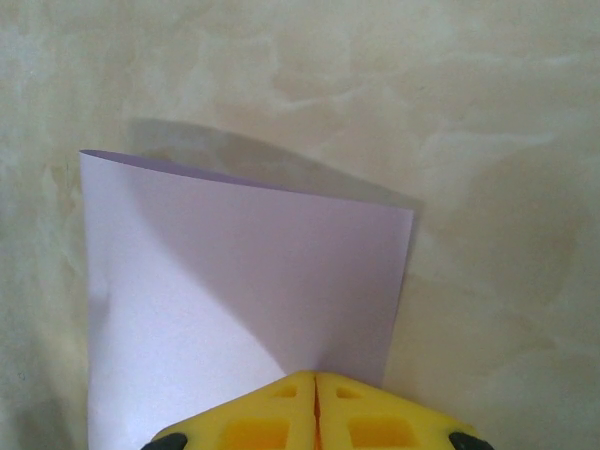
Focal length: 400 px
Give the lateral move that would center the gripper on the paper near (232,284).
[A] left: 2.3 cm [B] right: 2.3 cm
[A]
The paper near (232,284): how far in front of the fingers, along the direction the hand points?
1.8 cm
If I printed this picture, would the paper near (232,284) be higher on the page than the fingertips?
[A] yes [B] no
[A]
